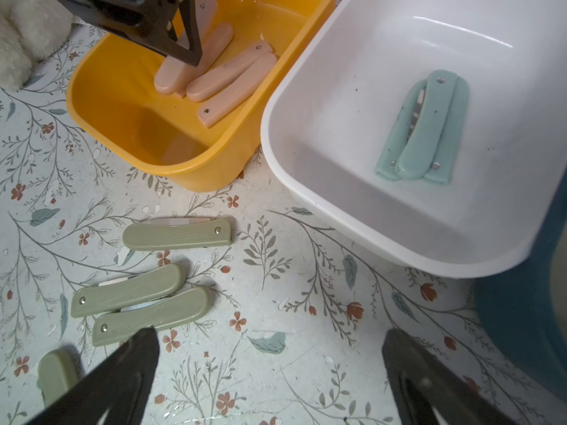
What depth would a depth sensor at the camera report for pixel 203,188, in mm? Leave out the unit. 207
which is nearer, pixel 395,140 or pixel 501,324 pixel 501,324
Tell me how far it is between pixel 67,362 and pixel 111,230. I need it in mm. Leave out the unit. 103
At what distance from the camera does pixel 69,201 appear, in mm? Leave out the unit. 235
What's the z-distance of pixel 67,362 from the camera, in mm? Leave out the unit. 182
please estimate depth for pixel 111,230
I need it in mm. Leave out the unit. 220
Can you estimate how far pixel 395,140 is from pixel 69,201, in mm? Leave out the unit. 320
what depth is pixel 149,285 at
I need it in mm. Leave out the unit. 190
